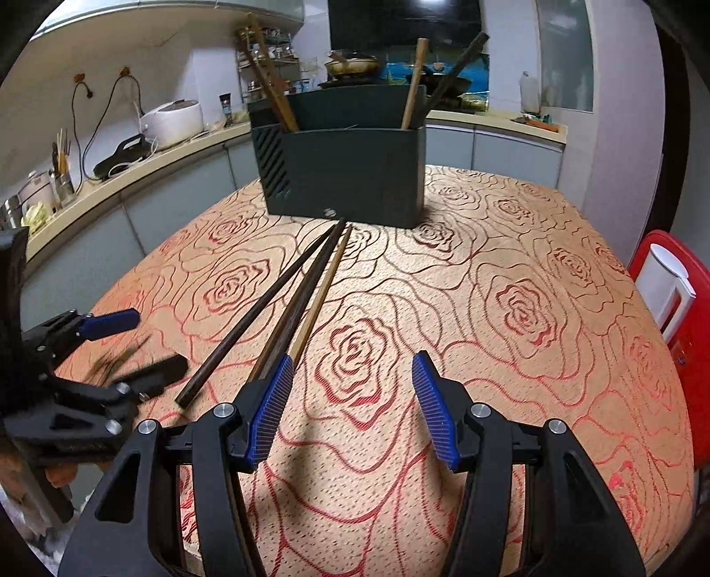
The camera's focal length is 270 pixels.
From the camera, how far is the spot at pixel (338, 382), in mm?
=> 160 mm
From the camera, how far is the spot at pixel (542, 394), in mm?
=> 135 mm
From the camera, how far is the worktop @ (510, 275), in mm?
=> 227 mm
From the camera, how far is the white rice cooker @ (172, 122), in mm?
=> 769 mm
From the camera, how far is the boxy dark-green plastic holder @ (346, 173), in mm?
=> 282 mm
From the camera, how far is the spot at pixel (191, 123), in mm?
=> 855 mm
